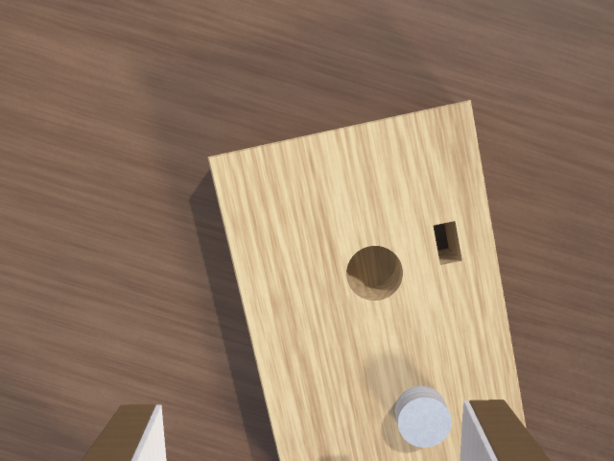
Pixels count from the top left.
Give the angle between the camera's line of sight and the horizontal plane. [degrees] 81 degrees
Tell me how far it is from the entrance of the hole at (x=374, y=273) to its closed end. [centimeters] 2 cm
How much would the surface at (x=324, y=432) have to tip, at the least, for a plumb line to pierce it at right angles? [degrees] 0 degrees
